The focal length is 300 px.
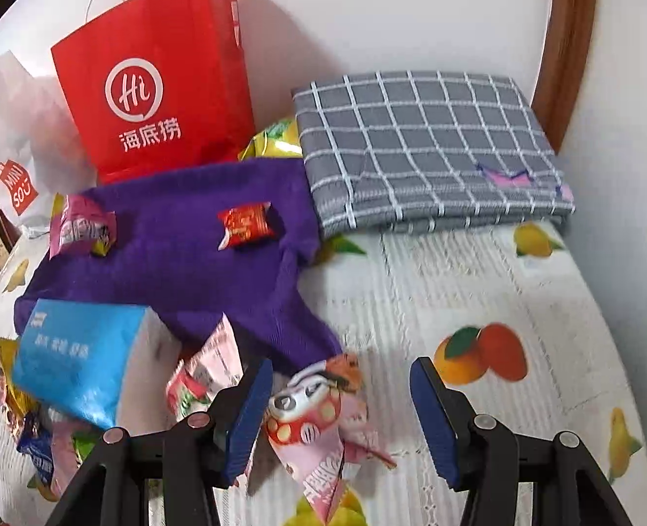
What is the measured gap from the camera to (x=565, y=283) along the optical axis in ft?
0.774

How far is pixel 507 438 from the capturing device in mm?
57

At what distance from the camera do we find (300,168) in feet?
1.016

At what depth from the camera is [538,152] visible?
1.053 ft

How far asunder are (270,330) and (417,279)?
135 millimetres

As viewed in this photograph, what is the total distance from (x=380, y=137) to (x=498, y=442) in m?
0.327

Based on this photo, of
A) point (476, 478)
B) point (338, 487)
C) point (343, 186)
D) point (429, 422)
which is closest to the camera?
point (476, 478)

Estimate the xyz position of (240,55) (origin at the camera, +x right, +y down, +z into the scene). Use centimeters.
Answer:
(-11.1, -27.1, 31.5)

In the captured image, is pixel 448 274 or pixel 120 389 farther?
pixel 448 274

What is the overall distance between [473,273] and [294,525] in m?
0.248

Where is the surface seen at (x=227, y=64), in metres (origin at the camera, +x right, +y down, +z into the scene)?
(-0.110, -0.225, 0.276)

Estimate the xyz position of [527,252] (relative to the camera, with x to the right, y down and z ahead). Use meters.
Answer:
(0.213, -0.015, 0.266)

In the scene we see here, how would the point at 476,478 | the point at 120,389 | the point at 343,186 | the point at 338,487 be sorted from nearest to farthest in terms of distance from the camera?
the point at 476,478 → the point at 338,487 → the point at 120,389 → the point at 343,186

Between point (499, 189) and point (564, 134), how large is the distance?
25.7cm

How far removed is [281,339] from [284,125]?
0.277 meters

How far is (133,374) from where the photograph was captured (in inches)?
6.01

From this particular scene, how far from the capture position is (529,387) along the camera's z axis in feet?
0.578

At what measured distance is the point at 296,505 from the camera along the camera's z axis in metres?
0.140

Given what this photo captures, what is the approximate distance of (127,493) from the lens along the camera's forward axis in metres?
0.045

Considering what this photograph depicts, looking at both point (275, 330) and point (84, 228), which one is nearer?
point (275, 330)

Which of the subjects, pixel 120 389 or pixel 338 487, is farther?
pixel 120 389

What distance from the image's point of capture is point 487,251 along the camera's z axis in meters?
0.271

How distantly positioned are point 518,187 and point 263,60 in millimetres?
374
